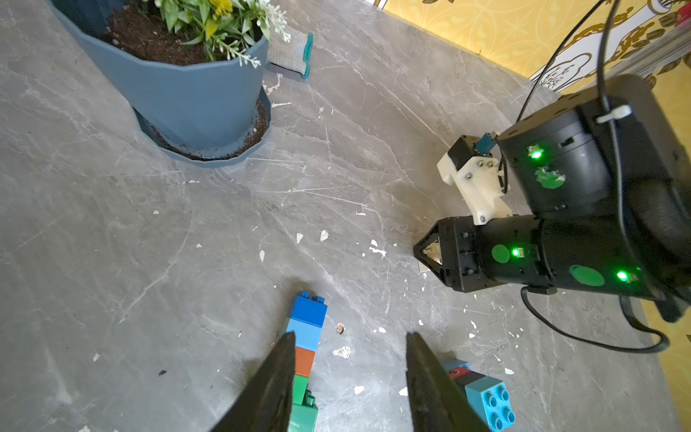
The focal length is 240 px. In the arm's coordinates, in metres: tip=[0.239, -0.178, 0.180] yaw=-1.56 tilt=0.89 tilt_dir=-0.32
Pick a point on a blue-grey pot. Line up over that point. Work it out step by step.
Blue-grey pot: at (195, 101)
Where the gripper would land: (288, 323)
Error right in the picture: about -0.091 m
Error up in the picture: about 0.150 m
Picture right, in the arm's axes = (cos(yaw), sin(yaw)) = (cos(-1.56), sin(-1.56)) = (0.011, -1.000)
Picture up, in the arm's axes = (-sin(yaw), cos(yaw)) = (1.000, 0.011)
Move = error right * picture right + error up * picture up = -0.091 * (0.011, -1.000) + 0.150 * (1.000, 0.011) = (0.149, 0.093) m
Target = tip + move = (0.239, -0.178) + (0.149, 0.093) = (0.388, -0.085) m
Distance to move = sqrt(0.149^2 + 0.093^2) = 0.176 m
Lined up already (within 0.02 m)? 0.176 >= 0.02, so no
